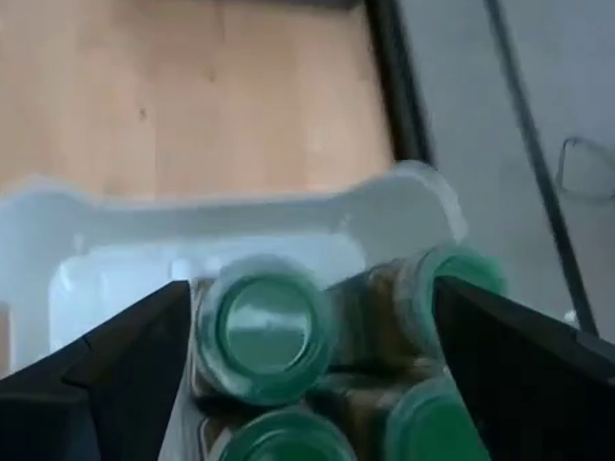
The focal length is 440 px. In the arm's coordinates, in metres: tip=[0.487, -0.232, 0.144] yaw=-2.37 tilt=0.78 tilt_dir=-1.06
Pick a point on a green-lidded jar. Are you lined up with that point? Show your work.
Green-lidded jar: pixel (264, 321)
Where the gripper would land if it went straight down: (274, 316)
Offset right in the image ≈ -0.003 m
Offset up in the image ≈ -0.001 m
Image right, in the arm's axes = (cos(yaw), sin(yaw)) = (cos(-2.37), sin(-2.37)) = (-0.717, -0.697)
Image up, in the arm's axes = (-sin(yaw), cos(yaw)) = (0.697, -0.717)
Move = offset right * image right + offset up * image up = -0.003 * (-0.717, -0.697) + (-0.001) * (0.697, -0.717) = (0.001, 0.003) m
Target = tip + move = (0.487, -0.232) + (0.001, 0.003) = (0.488, -0.229) m
Distance to move = sqrt(0.001^2 + 0.003^2) = 0.003 m
Lined up (within 0.02 m)? 0.003 < 0.02, so yes
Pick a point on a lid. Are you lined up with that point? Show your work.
Lid: pixel (287, 434)
Where the gripper would land if it went straight down: (274, 316)
Offset right in the image ≈ 0.005 m
Offset up in the image ≈ -0.034 m
Image right, in the arm's axes = (cos(yaw), sin(yaw)) = (cos(-2.37), sin(-2.37)) = (-0.717, -0.697)
Image up, in the arm's axes = (-sin(yaw), cos(yaw)) = (0.697, -0.717)
Move = offset right * image right + offset up * image up = 0.005 * (-0.717, -0.697) + (-0.034) * (0.697, -0.717) = (-0.027, 0.021) m
Target = tip + move = (0.487, -0.232) + (-0.027, 0.021) = (0.460, -0.211) m
Distance to move = sqrt((-0.027)^2 + 0.021^2) = 0.034 m
Lined up (within 0.02 m)? 0.034 >= 0.02, so no
